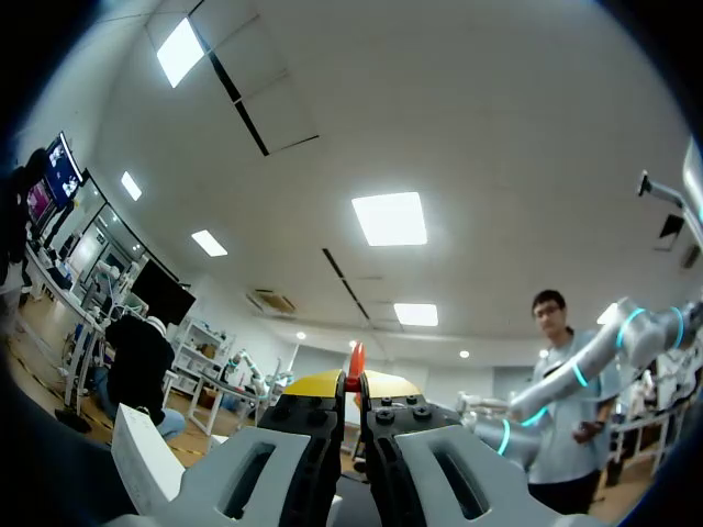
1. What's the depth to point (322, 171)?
The camera is 183.7 centimetres from point (322, 171).
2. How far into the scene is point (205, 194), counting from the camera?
Depth: 235.5 centimetres.
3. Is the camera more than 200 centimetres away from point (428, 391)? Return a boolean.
true
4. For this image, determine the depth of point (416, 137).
About 141.0 centimetres from the camera.
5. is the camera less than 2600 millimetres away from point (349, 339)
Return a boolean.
false
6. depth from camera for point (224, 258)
Somewhere near 353.4 centimetres.
